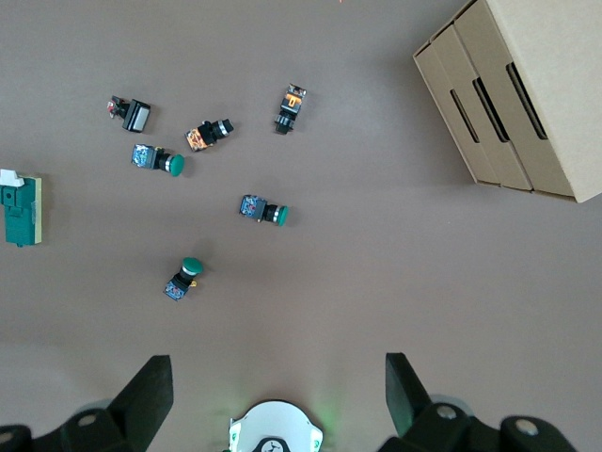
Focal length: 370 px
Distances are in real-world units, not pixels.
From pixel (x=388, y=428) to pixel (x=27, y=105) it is 0.90 m.
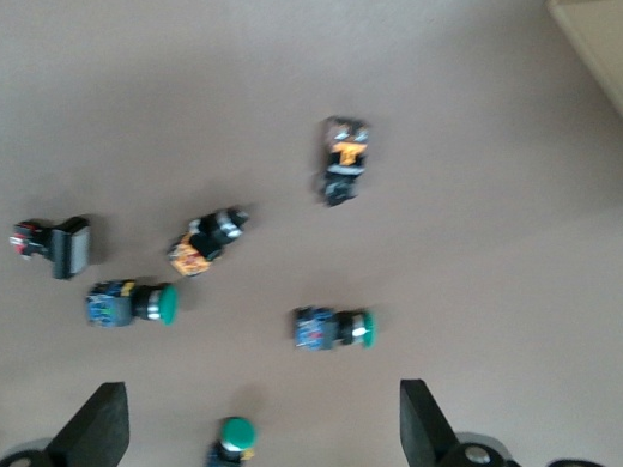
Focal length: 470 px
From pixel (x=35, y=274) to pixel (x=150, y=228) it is 0.12 m.
